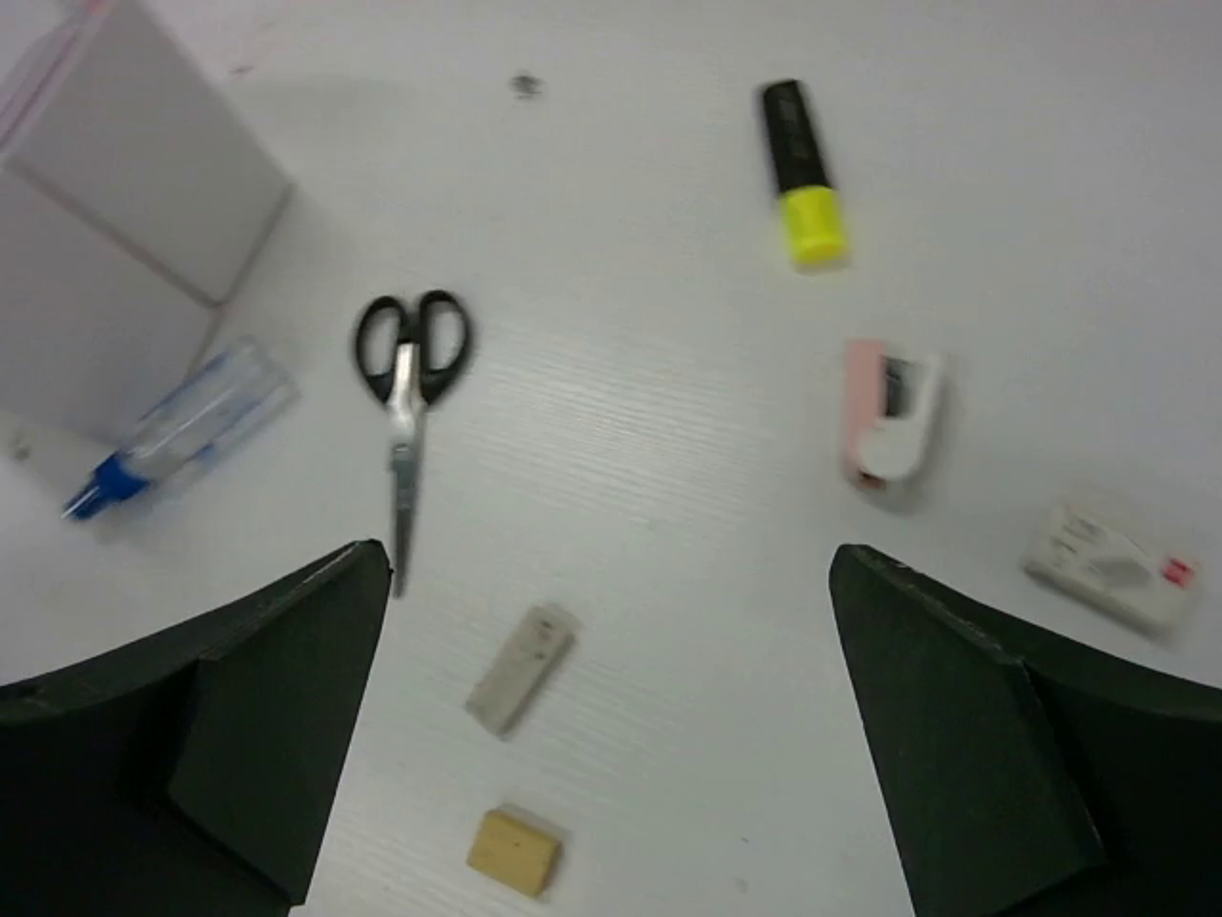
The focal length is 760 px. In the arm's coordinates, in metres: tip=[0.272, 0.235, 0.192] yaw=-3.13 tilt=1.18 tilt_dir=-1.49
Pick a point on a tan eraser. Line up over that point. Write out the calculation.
Tan eraser: pixel (518, 853)
Spot straight below the gripper: (687, 640)
Offset right in the image ≈ -0.070 m
Offset up in the image ≈ -0.084 m
Image right, in the arm's axes = (cos(yaw), sin(yaw)) = (cos(-3.13), sin(-3.13)) = (-1.000, -0.012)
Image up, in the arm's axes = (-sin(yaw), cos(yaw)) = (0.012, -1.000)
Move = offset right · image right + offset up · image up = -0.070 · (-1.000, -0.012) + (-0.084) · (0.012, -1.000) = (0.069, 0.085) m
Target = tip + move = (0.272, 0.235) + (0.069, 0.085) = (0.341, 0.320) m
Length of the move = √(0.069² + 0.085²) = 0.109 m
Lined up before moving (within 0.02 m)? 0.109 ≥ 0.02, so no
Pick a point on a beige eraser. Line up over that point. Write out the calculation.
Beige eraser: pixel (520, 669)
Spot straight below the gripper: (687, 640)
Offset right in the image ≈ -0.073 m
Offset up in the image ≈ -0.011 m
Image right, in the arm's axes = (cos(yaw), sin(yaw)) = (cos(-3.13), sin(-3.13)) = (-1.000, -0.012)
Image up, in the arm's axes = (-sin(yaw), cos(yaw)) = (0.012, -1.000)
Move = offset right · image right + offset up · image up = -0.073 · (-1.000, -0.012) + (-0.011) · (0.012, -1.000) = (0.073, 0.012) m
Target = tip + move = (0.272, 0.235) + (0.073, 0.012) = (0.345, 0.247) m
Length of the move = √(0.073² + 0.012²) = 0.074 m
Lined up before moving (within 0.02 m)? 0.074 ≥ 0.02, so no
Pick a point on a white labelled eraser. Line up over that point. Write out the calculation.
White labelled eraser: pixel (1112, 566)
Spot straight below the gripper: (687, 640)
Offset right in the image ≈ 0.168 m
Offset up in the image ≈ 0.025 m
Image right, in the arm's axes = (cos(yaw), sin(yaw)) = (cos(-3.13), sin(-3.13)) = (-1.000, -0.012)
Image up, in the arm's axes = (-sin(yaw), cos(yaw)) = (0.012, -1.000)
Move = offset right · image right + offset up · image up = 0.168 · (-1.000, -0.012) + 0.025 · (0.012, -1.000) = (-0.168, -0.027) m
Target = tip + move = (0.272, 0.235) + (-0.168, -0.027) = (0.104, 0.208) m
Length of the move = √((-0.168)² + (-0.027)²) = 0.170 m
Lined up before moving (within 0.02 m)? 0.170 ≥ 0.02, so no
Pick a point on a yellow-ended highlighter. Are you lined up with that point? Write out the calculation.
Yellow-ended highlighter: pixel (800, 172)
Spot straight below the gripper: (687, 640)
Offset right in the image ≈ 0.065 m
Offset up in the image ≈ 0.221 m
Image right, in the arm's axes = (cos(yaw), sin(yaw)) = (cos(-3.13), sin(-3.13)) = (-1.000, -0.012)
Image up, in the arm's axes = (-sin(yaw), cos(yaw)) = (0.012, -1.000)
Move = offset right · image right + offset up · image up = 0.065 · (-1.000, -0.012) + 0.221 · (0.012, -1.000) = (-0.062, -0.222) m
Target = tip + move = (0.272, 0.235) + (-0.062, -0.222) = (0.210, 0.013) m
Length of the move = √((-0.062)² + (-0.222)²) = 0.230 m
Lined up (within 0.02 m)? 0.230 ≥ 0.02, so no
